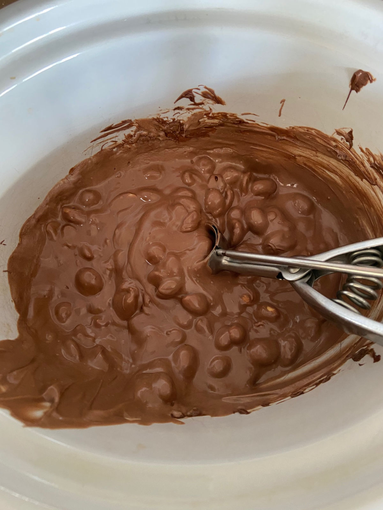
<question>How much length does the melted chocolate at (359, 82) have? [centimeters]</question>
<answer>2.5</answer>
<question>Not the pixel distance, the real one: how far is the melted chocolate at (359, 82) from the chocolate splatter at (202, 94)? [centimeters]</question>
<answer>9.1</answer>
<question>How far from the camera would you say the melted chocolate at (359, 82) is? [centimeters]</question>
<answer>22.9</answer>
